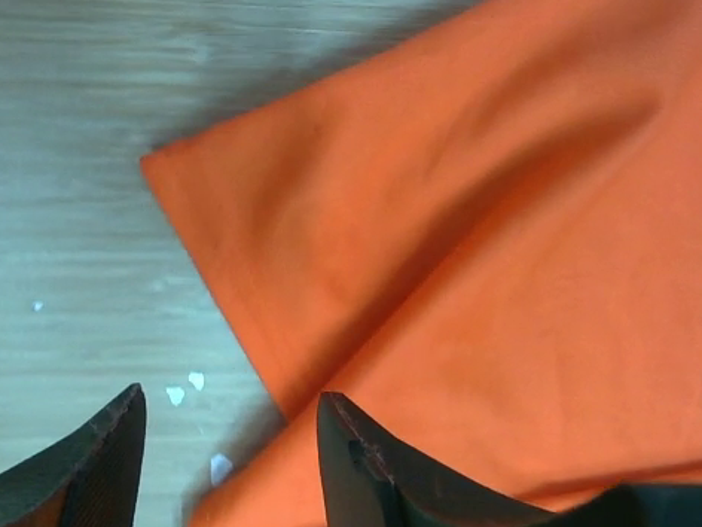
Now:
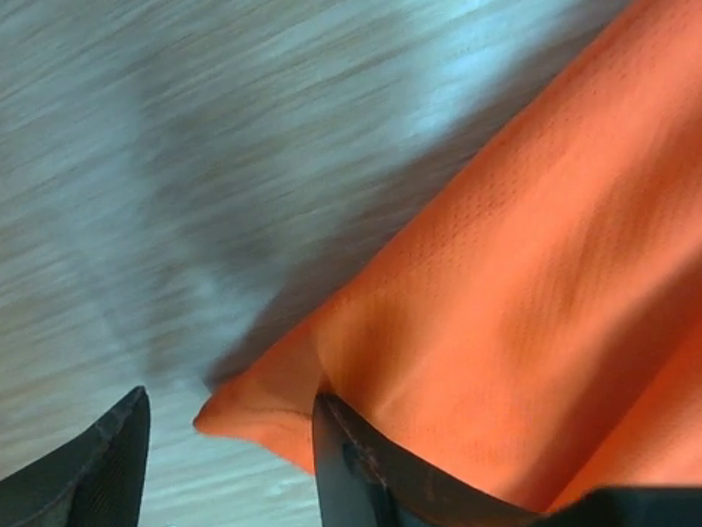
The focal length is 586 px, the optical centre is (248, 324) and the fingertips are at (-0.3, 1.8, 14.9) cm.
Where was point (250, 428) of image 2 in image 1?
[177, 203]
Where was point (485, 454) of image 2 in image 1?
[336, 288]
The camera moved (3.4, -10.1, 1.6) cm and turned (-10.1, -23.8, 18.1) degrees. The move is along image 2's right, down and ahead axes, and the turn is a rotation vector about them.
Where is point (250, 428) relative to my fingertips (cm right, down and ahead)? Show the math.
In image 1: (177, 203)
Lens distortion: small
With the camera's turn undone = (177, 203) rotated by (10.1, 23.8, -18.1) degrees = (370, 77)
Shift in y = 77 - 428 = -351 px
Pixels from centre = 77 - 324 = -247 px
Depth = (focal length * move down - pixels from centre * move ahead) / shift = (586 * (-10.1) - (-247) * 1.6) / (-351) = (-5918.6 - (-395.2)) / (-351) = -5523.4 / (-351) = 15.7 cm
Right of the camera = (x - centre x) * depth / focal length = (250 - 248) * 15.7 / 586 = 0.1 cm
Down from the camera = (y - centre y) * depth / focal length = (428 - 324) * 15.7 / 586 = 2.8 cm
Offset = (right, down, depth) - fingertips = (0.1, 2.8, 15.7) - (-0.3, 1.8, 14.9) = (0.4, 1.0, 0.8) cm
Would closing now pinch that exact spot? maybe
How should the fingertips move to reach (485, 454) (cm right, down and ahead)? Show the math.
In image 1: (336, 288)
Lens distortion: small
With the camera's turn undone = (336, 288) rotated by (10.1, 23.8, -18.1) degrees = (584, 92)
Shift in y = 92 - 454 = -362 px
Pixels from centre = 92 - 324 = -232 px
Depth = (focal length * move down - pixels from centre * move ahead) / shift = (586 * (-10.1) - (-232) * 1.6) / (-362) = (-5918.6 - (-371.2)) / (-362) = -5547.4 / (-362) = 15.3 cm
Right of the camera = (x - centre x) * depth / focal length = (485 - 248) * 15.3 / 586 = 6.2 cm
Down from the camera = (y - centre y) * depth / focal length = (454 - 324) * 15.3 / 586 = 3.4 cm
Offset = (right, down, depth) - fingertips = (6.2, 3.4, 15.3) - (-0.3, 1.8, 14.9) = (6.5, 1.6, 0.4) cm
Would closing now pinch that exact spot? no
